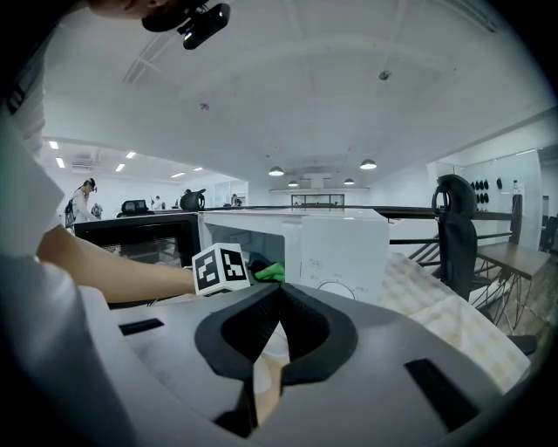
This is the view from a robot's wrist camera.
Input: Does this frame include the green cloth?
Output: yes
